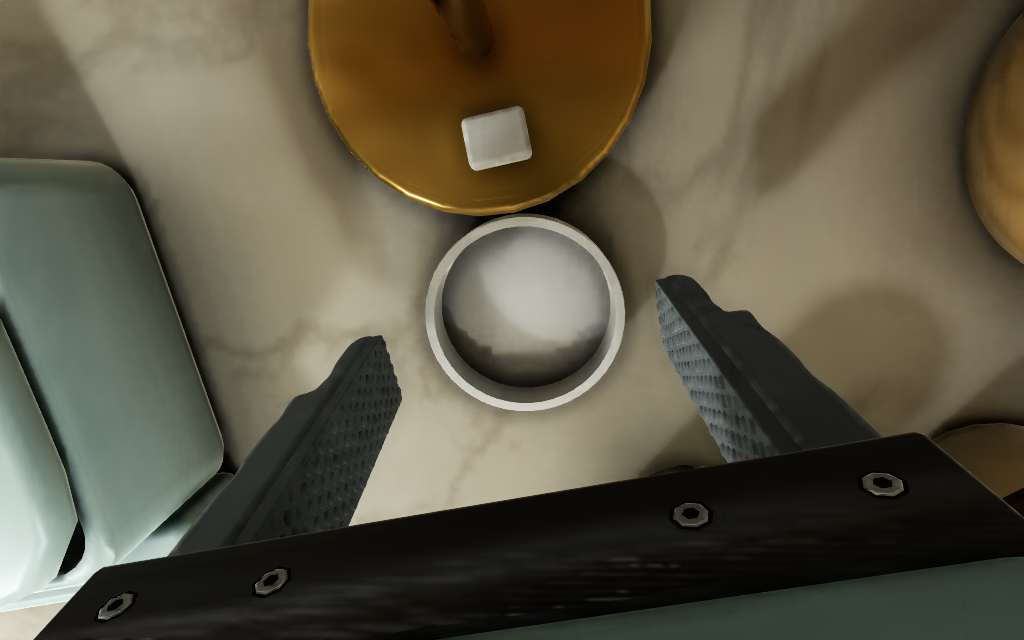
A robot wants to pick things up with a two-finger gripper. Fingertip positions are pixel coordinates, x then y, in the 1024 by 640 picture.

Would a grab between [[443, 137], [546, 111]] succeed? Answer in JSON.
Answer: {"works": true}

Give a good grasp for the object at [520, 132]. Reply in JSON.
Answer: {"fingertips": [[444, 145], [549, 135]]}

